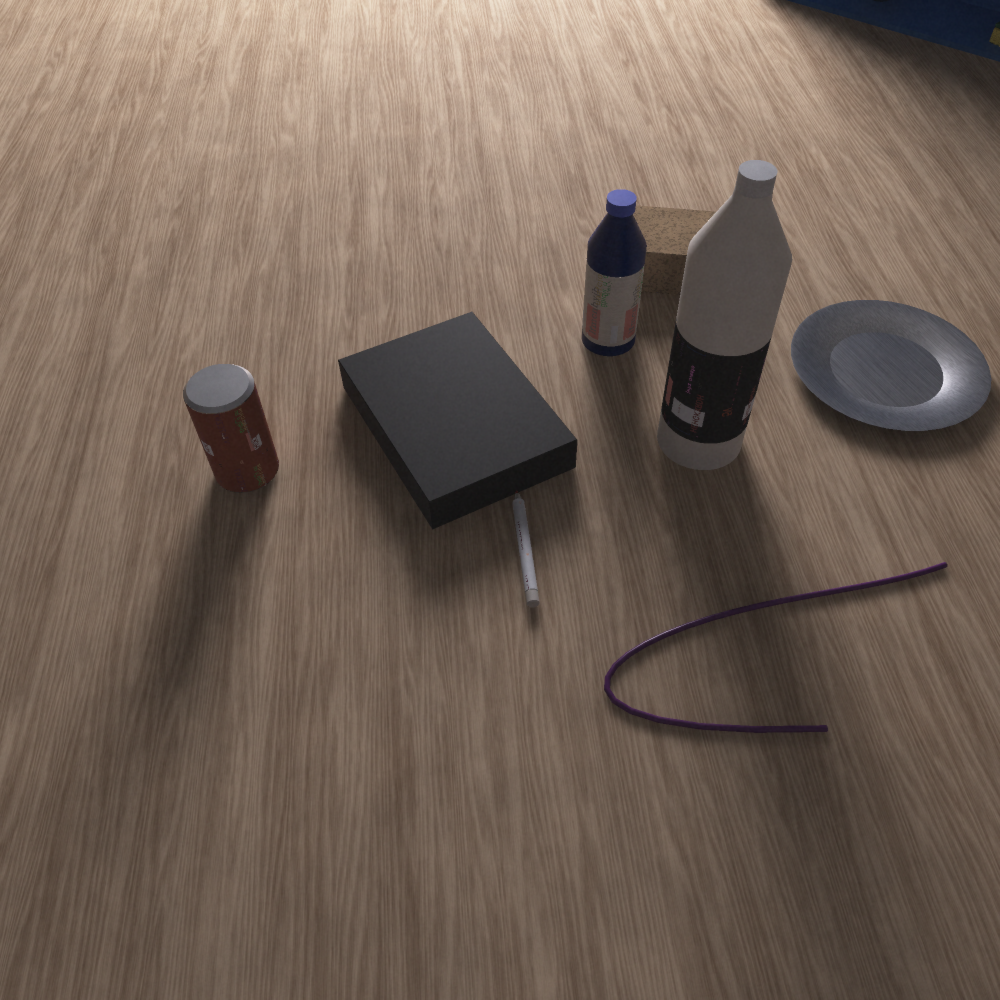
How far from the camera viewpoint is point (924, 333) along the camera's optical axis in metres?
1.050

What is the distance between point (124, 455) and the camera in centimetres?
96.6

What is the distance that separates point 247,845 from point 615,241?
0.660 metres

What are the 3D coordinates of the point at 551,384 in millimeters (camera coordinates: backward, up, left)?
(-1022, 129, -57)

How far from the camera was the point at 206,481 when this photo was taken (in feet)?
3.089

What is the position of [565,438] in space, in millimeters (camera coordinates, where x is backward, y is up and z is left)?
(-911, 61, -65)

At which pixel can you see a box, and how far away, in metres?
(457, 418), 0.931 metres

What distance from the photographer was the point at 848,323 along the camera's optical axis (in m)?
1.064

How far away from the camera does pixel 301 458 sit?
959 mm

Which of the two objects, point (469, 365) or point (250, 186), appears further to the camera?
point (250, 186)

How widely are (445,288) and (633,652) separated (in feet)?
1.797

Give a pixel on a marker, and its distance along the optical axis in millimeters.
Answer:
[525, 552], 863 millimeters

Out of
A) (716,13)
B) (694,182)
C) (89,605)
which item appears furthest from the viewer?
(716,13)

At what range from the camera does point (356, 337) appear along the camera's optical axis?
1.079 m

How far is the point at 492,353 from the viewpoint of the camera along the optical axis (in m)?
0.992

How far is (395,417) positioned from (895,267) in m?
0.668

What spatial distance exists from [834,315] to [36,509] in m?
0.897

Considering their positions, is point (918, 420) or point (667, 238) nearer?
point (918, 420)

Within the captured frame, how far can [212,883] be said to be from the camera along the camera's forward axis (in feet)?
2.261
